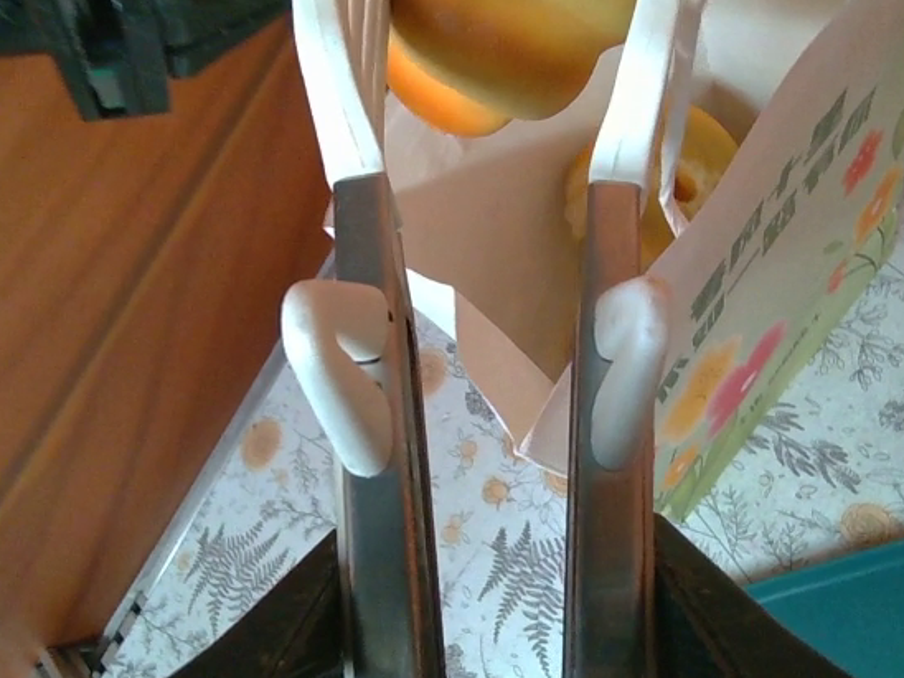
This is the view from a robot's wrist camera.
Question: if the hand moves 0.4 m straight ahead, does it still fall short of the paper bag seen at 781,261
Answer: No.

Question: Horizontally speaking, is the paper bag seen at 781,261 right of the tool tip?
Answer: Yes.

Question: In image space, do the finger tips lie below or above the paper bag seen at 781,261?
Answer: Below.

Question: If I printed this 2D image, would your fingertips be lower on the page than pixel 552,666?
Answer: No.

